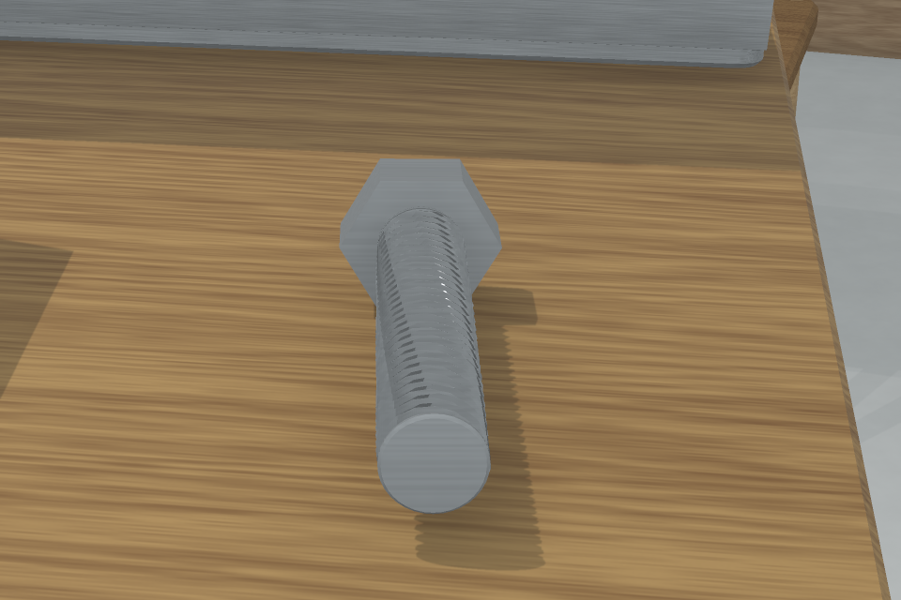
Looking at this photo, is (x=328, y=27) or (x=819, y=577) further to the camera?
(x=328, y=27)

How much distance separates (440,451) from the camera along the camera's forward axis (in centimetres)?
31.1

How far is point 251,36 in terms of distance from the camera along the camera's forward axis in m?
0.614

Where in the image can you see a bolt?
[425,325]

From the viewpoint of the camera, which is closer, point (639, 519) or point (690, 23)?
point (639, 519)

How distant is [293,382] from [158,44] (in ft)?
0.887

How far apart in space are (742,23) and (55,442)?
31.8 cm

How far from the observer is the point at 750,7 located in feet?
1.930

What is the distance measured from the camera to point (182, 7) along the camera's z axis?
1.993ft

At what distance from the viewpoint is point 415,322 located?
346 mm

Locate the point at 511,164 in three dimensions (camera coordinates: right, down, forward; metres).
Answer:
(0.017, -0.038, 0.511)

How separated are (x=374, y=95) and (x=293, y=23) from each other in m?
0.055

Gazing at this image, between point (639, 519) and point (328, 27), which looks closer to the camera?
point (639, 519)

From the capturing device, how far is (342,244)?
406mm

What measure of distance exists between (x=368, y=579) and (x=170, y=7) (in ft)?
1.124

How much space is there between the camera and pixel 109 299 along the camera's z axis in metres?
0.417

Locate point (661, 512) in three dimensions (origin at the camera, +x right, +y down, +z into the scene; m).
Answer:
(0.038, 0.038, 0.330)

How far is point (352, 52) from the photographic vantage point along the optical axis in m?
0.615
